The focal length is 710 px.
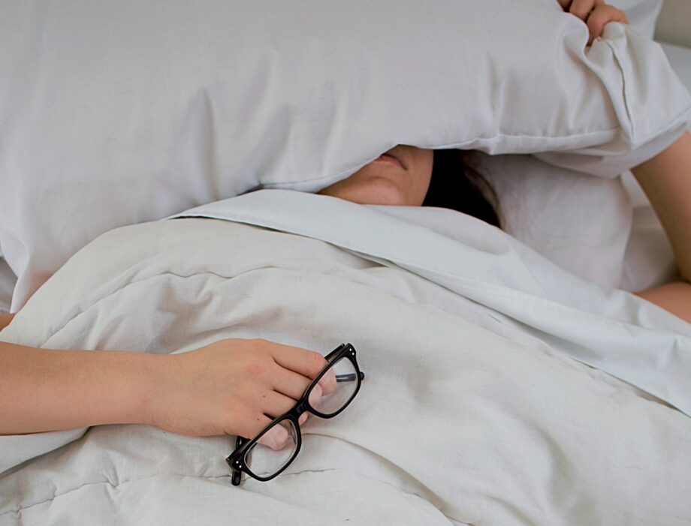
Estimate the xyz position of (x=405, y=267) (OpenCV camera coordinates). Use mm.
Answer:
(66, 5, 780)

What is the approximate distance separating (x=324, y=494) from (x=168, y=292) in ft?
0.83

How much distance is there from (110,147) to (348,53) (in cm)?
29

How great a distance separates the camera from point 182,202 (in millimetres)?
850

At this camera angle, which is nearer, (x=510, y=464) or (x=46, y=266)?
(x=510, y=464)

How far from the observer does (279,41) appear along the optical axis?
0.80 metres

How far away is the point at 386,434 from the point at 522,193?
564 mm

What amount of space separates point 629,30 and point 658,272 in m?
0.40

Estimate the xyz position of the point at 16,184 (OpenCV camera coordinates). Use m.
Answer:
(-0.36, -0.08, 0.77)

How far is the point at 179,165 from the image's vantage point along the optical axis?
31.9 inches

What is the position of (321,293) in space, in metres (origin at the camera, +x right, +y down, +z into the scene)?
(-0.02, 0.03, 0.70)

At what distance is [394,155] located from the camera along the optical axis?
0.94 metres

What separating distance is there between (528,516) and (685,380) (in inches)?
11.3

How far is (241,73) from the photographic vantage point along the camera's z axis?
0.79 meters

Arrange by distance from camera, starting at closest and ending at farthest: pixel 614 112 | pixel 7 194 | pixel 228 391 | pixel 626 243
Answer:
pixel 228 391 → pixel 7 194 → pixel 614 112 → pixel 626 243

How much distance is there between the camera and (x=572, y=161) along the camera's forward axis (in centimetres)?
105

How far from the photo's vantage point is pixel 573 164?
1049 millimetres

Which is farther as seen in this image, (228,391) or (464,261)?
(464,261)

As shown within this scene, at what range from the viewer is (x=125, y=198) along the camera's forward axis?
31.8 inches

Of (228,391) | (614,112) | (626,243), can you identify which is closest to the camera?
(228,391)

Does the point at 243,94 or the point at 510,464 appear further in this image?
the point at 243,94

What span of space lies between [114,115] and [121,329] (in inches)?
9.4

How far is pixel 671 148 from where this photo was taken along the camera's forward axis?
3.46 feet
